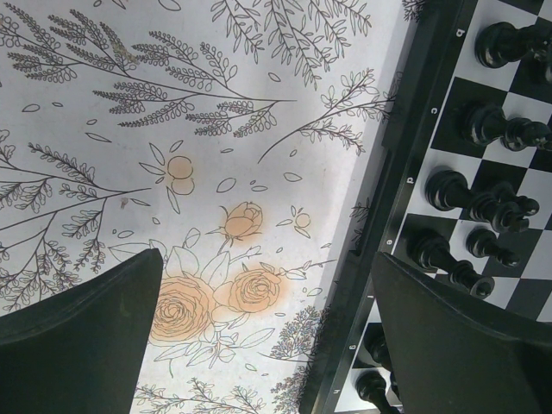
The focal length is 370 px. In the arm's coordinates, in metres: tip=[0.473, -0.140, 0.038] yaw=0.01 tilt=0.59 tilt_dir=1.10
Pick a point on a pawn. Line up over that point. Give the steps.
Pawn: pixel (480, 243)
Where the gripper would land: (250, 228)
Offset right in the picture ~ 0.117 m
Offset up in the picture ~ -0.012 m
Picture right, in the arm's axes = (cos(yaw), sin(yaw)) = (cos(0.01), sin(0.01)) = (1.000, 0.010)
Picture up, in the arm's axes = (-sin(yaw), cos(yaw)) = (-0.010, 1.000)
Move = offset right * picture right + offset up * picture up = 0.117 * (1.000, 0.010) + (-0.012) * (-0.010, 1.000) = (0.117, -0.011) m
Goal = tip + move = (0.473, -0.140) + (0.117, -0.011) = (0.590, -0.151) m
Distance to move = sqrt(0.117**2 + (-0.011)**2) = 0.118 m
Lined up to begin with (within 0.02 m)? 0.118 >= 0.02, so no
